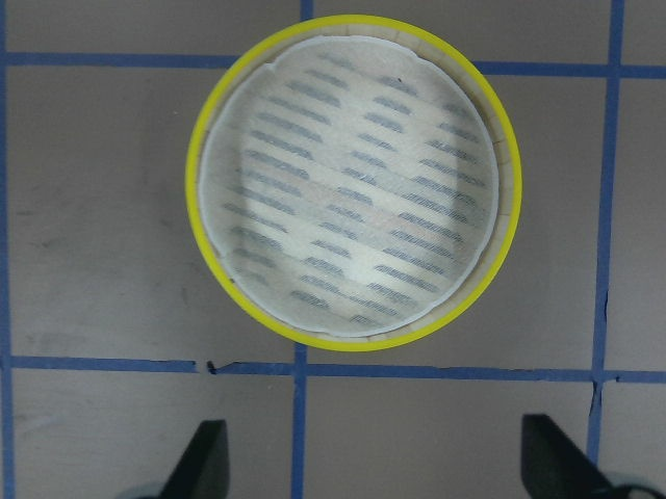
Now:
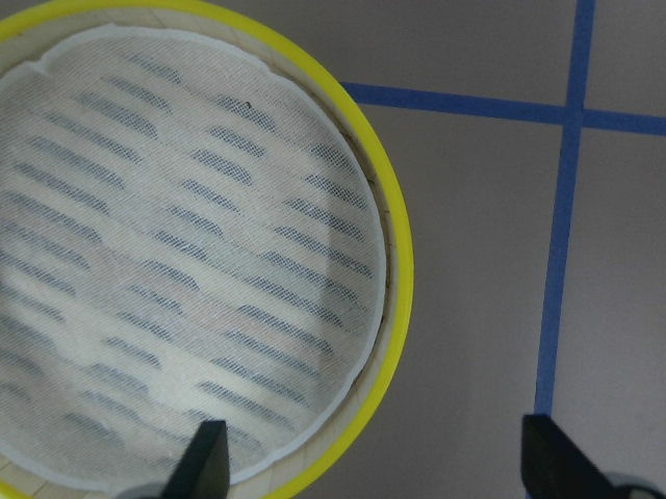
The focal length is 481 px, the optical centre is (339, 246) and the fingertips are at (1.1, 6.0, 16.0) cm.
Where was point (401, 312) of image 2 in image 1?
[514, 206]
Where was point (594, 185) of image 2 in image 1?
[631, 118]
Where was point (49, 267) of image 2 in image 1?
[277, 196]
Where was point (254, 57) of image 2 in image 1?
[406, 48]
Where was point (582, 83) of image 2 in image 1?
[618, 47]
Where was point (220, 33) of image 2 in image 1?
[385, 35]
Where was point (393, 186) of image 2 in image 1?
[507, 123]
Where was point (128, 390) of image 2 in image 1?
[331, 272]
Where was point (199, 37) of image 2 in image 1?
[371, 39]
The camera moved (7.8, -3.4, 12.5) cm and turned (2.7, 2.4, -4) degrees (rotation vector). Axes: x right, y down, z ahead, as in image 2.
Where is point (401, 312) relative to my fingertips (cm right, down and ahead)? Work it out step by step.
Match in image 1: (514, 206)
Lens distortion: small
Without the rotation = (514, 206) rotated by (-2.7, -2.4, 4) degrees = (493, 241)
Disparity in x = 493 - 401 = 92 px
Pixels from centre = 493 - 339 = 154 px
Depth = (focal length × move right - pixels from centre × move ahead) / disparity = (481 × 7.8 - 154 × 12.5) / 92 = (3751.8 - 1925) / 92 = 1826.8 / 92 = 19.9 cm
Right of the camera = (x - centre x) × depth / focal length = (401 - 339) × 19.9 / 481 = 2.6 cm
Down from the camera = (y - centre y) × depth / focal length = (312 - 246) × 19.9 / 481 = 2.7 cm
From the fingertips = (right, down, depth) - fingertips = (2.6, 2.7, 19.9) - (1.1, 6.0, 16.0) = (1.5, -3.3, 3.9) cm
If I closed now, would that point be between the fingertips? no
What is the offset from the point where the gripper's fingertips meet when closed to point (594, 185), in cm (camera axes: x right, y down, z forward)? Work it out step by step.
Match in image 1: (631, 118)
Lens distortion: small, but the point shifts too little to triangulate reliably
Depth by eye ≈ 25.5 cm
Right of the camera = (x - centre x) × depth / focal length = (594 - 339) × 25.5 / 481 = 13.5 cm
Down from the camera = (y - centre y) × depth / focal length = (185 - 246) × 25.5 / 481 = -3.2 cm
From the fingertips = (right, down, depth) - fingertips = (13.5, -3.2, 25.5) - (1.1, 6.0, 16.0) = (12.4, -9.2, 9.5) cm
If I closed now, would that point be between the fingertips? no
